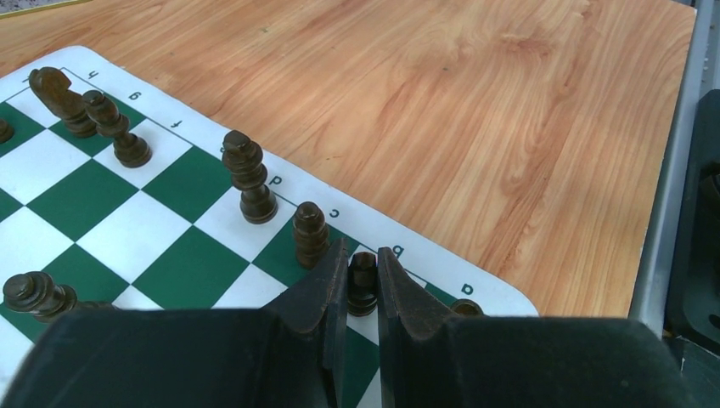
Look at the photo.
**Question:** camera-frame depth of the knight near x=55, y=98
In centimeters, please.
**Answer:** Close to 18.1 cm.

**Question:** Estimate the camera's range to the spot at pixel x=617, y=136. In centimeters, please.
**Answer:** Looks like 23.6 cm.

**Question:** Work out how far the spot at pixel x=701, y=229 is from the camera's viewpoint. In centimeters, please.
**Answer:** Estimated at 19.2 cm.

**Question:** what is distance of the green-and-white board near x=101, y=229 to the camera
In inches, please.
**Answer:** Roughly 6.9 in from the viewpoint.

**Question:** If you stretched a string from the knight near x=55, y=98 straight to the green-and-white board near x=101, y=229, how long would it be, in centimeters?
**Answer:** Just about 7.2 cm.

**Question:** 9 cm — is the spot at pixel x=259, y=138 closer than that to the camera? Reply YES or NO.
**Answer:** NO

